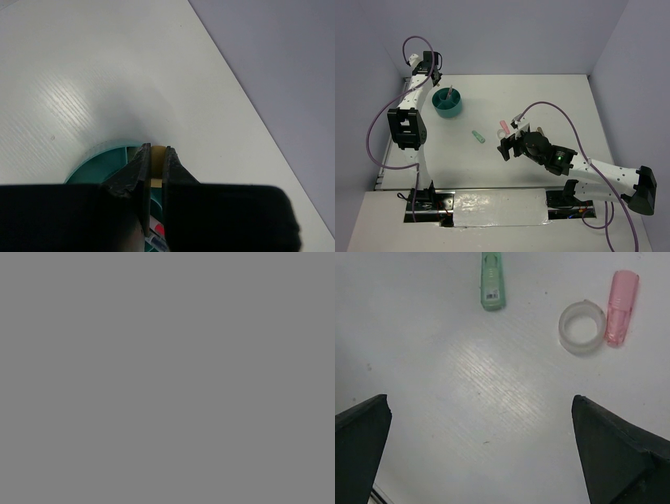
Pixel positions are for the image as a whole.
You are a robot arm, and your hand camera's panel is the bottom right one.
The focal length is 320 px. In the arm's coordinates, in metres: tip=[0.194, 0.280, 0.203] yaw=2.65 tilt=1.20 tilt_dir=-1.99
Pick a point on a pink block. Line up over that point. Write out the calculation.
Pink block: at (620, 306)
Spot straight below the gripper: (519, 439)
Gap right in the picture ≈ 0.110 m
Gap up in the picture ≈ 0.135 m
Picture right, in the arm's axes = (cos(yaw), sin(yaw)) = (cos(2.65), sin(2.65)) = (-0.882, 0.472)
Picture up, in the arm's axes = (-sin(yaw), cos(yaw)) = (-0.472, -0.882)
Move = gap right · picture right + gap up · picture up = 0.110 · (-0.882, 0.472) + 0.135 · (-0.472, -0.882) = (-0.161, -0.067) m
Target = tip + move = (0.194, 0.280) + (-0.161, -0.067) = (0.033, 0.213) m
Distance to move = √((-0.161)² + (-0.067)²) = 0.174 m
Lined up to begin with (within 0.02 m)? 0.174 ≥ 0.02, so no
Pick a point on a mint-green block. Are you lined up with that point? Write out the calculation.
Mint-green block: at (492, 278)
Spot straight below the gripper: (519, 439)
Gap right in the picture ≈ -0.026 m
Gap up in the picture ≈ 0.179 m
Picture right, in the arm's axes = (cos(yaw), sin(yaw)) = (cos(2.65), sin(2.65)) = (-0.882, 0.472)
Picture up, in the arm's axes = (-sin(yaw), cos(yaw)) = (-0.472, -0.882)
Move = gap right · picture right + gap up · picture up = -0.026 · (-0.882, 0.472) + 0.179 · (-0.472, -0.882) = (-0.062, -0.170) m
Target = tip + move = (0.194, 0.280) + (-0.062, -0.170) = (0.132, 0.110) m
Distance to move = √((-0.062)² + (-0.170)²) = 0.181 m
Lined up (within 0.02 m)? 0.181 ≥ 0.02, so no
